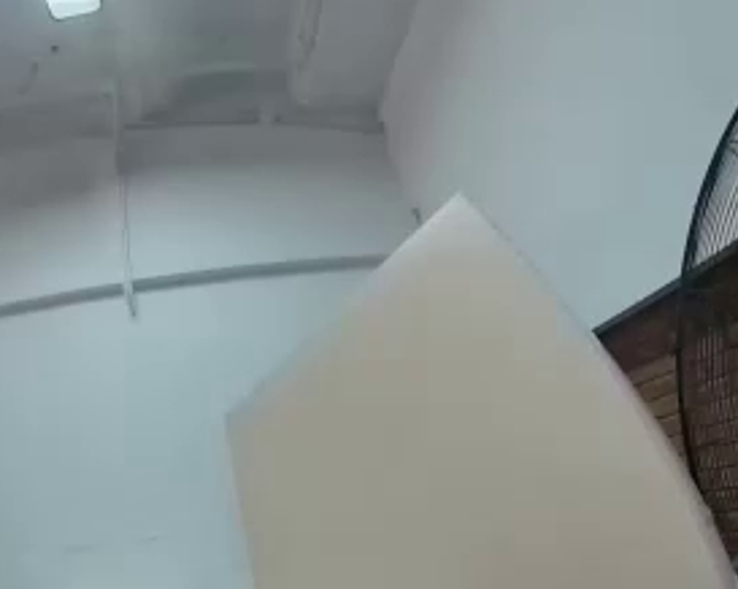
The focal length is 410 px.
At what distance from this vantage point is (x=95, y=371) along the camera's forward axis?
1.45 m

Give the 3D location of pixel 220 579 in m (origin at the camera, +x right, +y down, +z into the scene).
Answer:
(-0.516, 1.047, 1.186)

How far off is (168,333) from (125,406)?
0.38m

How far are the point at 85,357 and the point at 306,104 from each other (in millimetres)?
1921

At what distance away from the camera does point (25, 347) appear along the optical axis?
1.41 meters

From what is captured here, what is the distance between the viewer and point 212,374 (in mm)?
1601

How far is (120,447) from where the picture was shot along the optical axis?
4.347 feet

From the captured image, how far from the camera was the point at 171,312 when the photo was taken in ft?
5.56

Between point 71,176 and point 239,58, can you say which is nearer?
point 71,176

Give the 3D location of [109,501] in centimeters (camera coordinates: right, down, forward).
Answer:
(-98.3, 76.1, 120.3)

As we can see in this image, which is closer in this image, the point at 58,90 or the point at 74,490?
the point at 74,490

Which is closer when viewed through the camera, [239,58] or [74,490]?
[74,490]

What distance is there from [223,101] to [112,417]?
1887 mm

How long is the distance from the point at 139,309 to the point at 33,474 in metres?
0.87

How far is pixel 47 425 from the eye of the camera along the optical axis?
1269 millimetres

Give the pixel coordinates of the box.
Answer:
(471, 449)

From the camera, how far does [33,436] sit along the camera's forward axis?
1.23m

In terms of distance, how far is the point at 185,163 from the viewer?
6.843ft
